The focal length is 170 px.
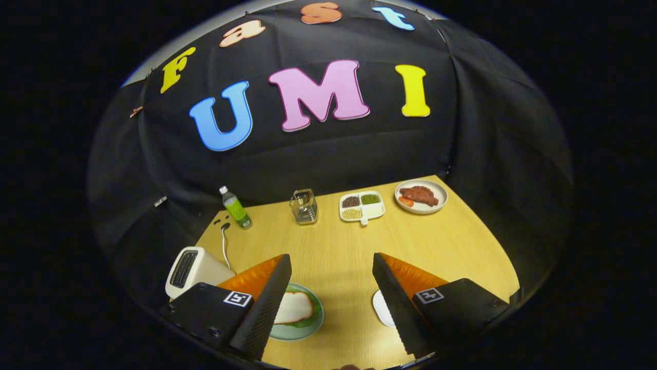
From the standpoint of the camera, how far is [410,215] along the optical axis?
52.5 centimetres

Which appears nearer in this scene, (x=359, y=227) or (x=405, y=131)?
(x=359, y=227)

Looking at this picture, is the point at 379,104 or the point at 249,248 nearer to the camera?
the point at 249,248

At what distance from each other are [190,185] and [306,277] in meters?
0.87

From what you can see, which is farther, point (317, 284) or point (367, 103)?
point (367, 103)

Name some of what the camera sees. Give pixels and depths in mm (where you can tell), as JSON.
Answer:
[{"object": "green plate", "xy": [303, 331]}, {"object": "wooden table", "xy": [339, 246], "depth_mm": 478}, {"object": "bread slice", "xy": [293, 307], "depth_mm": 287}, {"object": "toaster", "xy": [192, 268]}]

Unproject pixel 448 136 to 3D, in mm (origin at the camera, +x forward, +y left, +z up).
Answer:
(675, -592, 327)

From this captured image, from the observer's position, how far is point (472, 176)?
0.67 metres

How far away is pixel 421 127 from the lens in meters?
0.64

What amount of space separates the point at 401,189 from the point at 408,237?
248mm

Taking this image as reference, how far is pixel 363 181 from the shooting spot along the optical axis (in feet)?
2.56

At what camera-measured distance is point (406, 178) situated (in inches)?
31.07

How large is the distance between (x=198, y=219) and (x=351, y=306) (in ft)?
3.41

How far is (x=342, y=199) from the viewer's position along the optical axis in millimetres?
675

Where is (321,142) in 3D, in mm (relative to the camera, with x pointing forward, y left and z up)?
(664, 48, 234)

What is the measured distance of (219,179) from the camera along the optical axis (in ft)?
2.35

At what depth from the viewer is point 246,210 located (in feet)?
2.47

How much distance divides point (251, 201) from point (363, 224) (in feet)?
1.96
